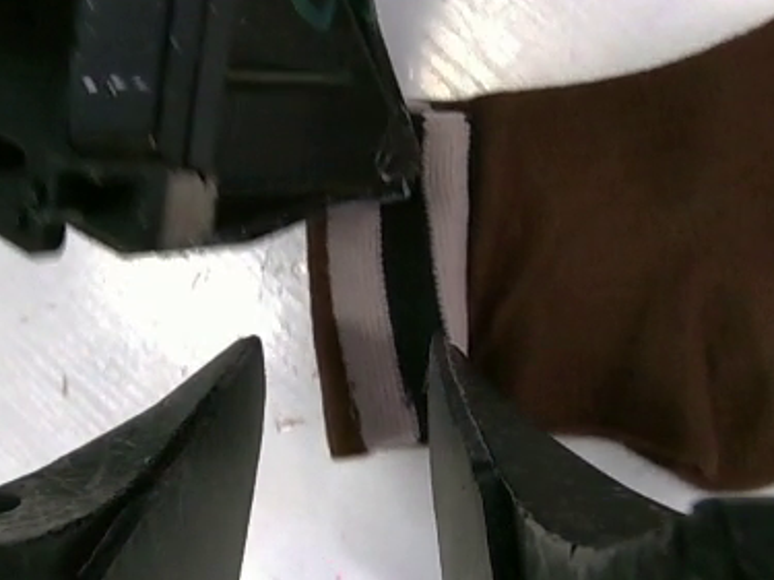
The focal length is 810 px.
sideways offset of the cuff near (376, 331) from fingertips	Right 0.006 m
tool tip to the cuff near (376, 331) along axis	0.024 m
